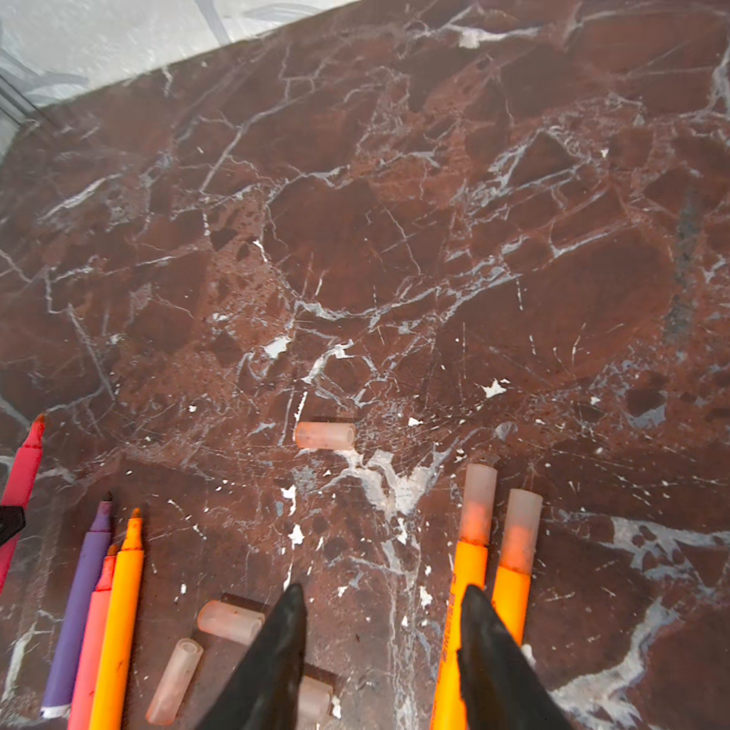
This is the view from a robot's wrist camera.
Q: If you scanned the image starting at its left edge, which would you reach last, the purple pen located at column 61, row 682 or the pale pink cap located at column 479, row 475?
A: The pale pink cap.
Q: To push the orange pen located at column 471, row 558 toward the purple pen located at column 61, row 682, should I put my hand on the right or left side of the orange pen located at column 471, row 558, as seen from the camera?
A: Right.
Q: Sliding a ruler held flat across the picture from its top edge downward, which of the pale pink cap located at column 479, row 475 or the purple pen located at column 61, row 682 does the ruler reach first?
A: The pale pink cap.
